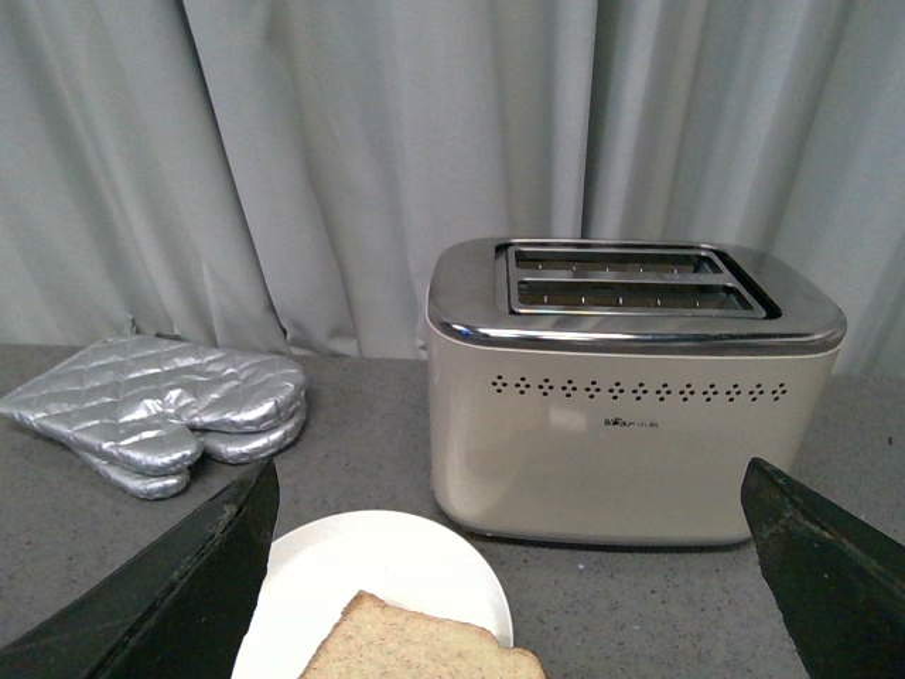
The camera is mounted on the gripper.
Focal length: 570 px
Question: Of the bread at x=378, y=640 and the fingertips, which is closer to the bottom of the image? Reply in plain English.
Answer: The bread at x=378, y=640 is nearer the bottom of the image than the fingertips.

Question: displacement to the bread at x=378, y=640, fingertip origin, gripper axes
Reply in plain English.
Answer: Approximately 5.1 cm to the left, 23.8 cm down and 11.8 cm forward.

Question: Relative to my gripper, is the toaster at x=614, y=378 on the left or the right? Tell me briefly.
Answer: Confirmed: right.

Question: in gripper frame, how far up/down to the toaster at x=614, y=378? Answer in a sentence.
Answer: The TCP, moving up or down in the gripper's frame to center on the toaster at x=614, y=378, needs to go 10.4 cm down.

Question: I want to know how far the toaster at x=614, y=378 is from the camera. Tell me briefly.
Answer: Estimated at 31.6 cm.

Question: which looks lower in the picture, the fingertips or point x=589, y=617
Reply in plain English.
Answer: In the picture, point x=589, y=617 appears lower than the fingertips.

